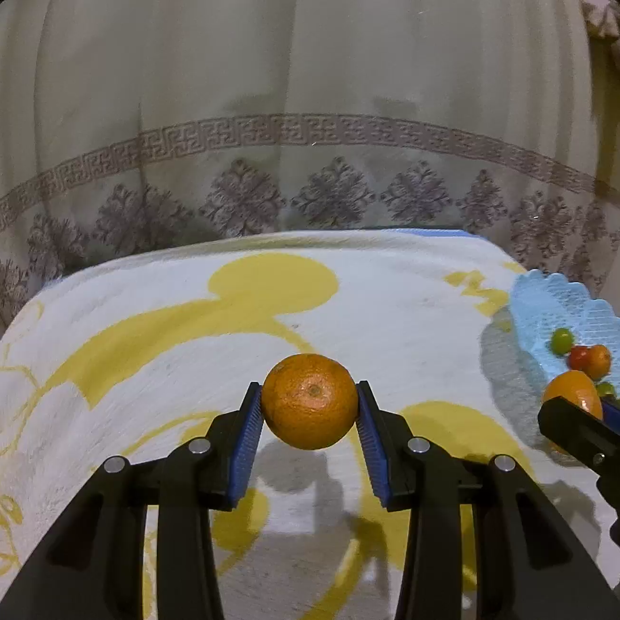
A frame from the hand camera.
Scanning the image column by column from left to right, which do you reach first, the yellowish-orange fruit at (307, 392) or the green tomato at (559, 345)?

the yellowish-orange fruit

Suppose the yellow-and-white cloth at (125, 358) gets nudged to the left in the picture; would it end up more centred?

no

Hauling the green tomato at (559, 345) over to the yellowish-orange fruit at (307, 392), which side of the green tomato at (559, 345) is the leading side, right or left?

left

